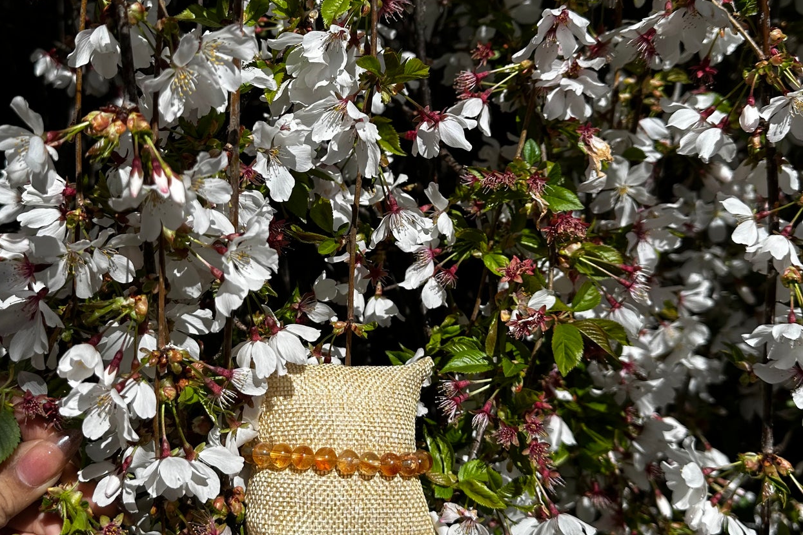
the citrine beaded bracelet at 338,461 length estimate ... 2.8 inches
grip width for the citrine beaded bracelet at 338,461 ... 0.3 inches
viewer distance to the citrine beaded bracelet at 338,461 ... 16.2 inches
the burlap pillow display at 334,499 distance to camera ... 16.2 inches
